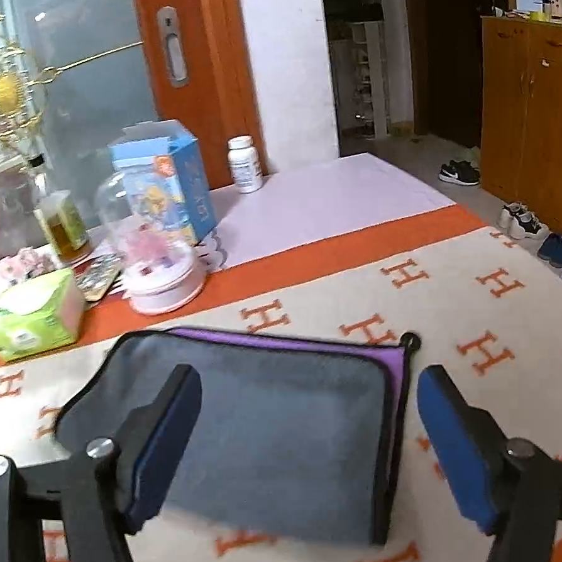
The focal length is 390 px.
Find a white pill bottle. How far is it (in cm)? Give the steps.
Pixel: (242, 154)
Edges: (238, 136), (250, 192)
Apparent size = √((250 - 238)² + (192 - 136)²) = 57 px
True size ≈ 10.8 cm
Distance = focal length × true size / apparent size = 390 × 10.8 / 57 = 73.9 cm
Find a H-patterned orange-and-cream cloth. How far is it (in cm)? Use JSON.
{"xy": [528, 353], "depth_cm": 33.0}
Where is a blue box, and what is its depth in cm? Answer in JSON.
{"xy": [166, 149], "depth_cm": 49.3}
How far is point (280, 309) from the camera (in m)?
0.434
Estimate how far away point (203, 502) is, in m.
0.245
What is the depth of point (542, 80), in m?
1.454
